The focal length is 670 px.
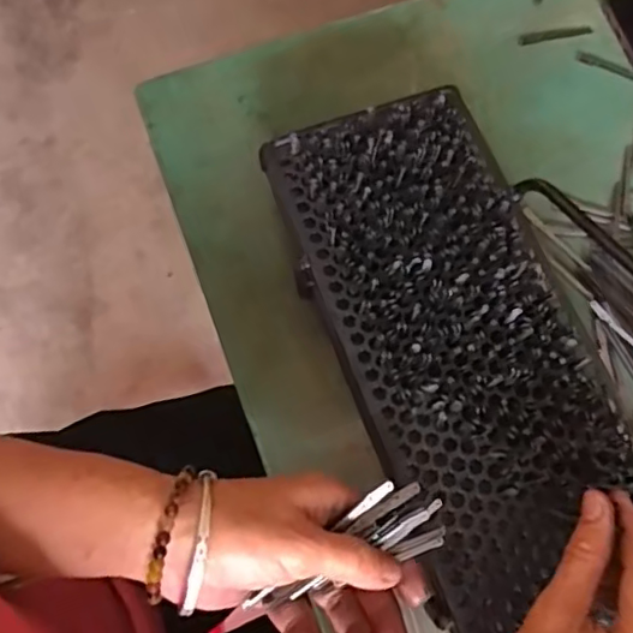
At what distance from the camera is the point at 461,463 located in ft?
1.26

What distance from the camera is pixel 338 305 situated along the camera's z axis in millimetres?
412

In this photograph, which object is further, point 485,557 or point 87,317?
point 87,317

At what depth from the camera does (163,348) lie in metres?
1.12

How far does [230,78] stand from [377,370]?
11.13 inches

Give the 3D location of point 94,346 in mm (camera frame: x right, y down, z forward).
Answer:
(-357, 46, 1149)

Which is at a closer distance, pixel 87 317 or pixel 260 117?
pixel 260 117

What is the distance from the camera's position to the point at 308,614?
0.35m

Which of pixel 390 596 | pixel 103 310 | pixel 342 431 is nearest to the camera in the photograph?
pixel 390 596

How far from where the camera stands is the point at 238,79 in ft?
1.76

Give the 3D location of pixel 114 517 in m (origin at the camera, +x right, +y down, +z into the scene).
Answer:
(-0.088, 0.088, 0.320)

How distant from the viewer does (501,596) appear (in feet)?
1.20

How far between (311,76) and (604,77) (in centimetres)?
24.5

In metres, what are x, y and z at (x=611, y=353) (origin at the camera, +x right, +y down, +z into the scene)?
(0.208, 0.027, 0.459)

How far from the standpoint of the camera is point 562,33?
542 millimetres

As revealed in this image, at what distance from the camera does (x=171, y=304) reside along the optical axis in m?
1.12

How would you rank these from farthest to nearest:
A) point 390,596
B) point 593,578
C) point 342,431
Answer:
point 342,431, point 390,596, point 593,578

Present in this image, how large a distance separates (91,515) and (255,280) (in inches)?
8.68

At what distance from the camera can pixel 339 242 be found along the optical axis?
419 mm

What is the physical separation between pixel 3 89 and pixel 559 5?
3.625ft

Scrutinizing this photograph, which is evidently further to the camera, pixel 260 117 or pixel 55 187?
pixel 55 187

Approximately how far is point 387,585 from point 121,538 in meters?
0.13

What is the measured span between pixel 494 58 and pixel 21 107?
1.01 m
